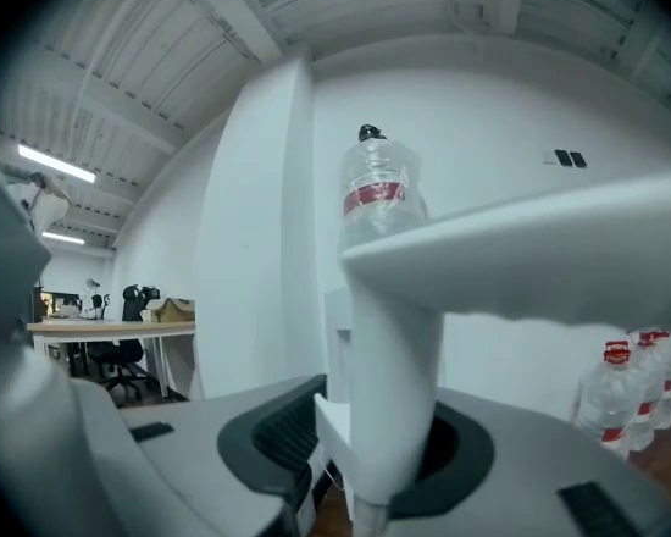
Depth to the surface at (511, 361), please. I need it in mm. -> about 445 mm
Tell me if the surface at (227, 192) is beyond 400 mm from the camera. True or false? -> true
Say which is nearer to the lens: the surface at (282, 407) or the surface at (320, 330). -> the surface at (282, 407)
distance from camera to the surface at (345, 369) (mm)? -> about 398 mm
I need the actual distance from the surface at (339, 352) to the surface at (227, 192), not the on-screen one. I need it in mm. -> about 834 mm
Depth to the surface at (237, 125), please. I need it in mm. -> about 909 mm
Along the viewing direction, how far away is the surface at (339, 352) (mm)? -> about 408 mm
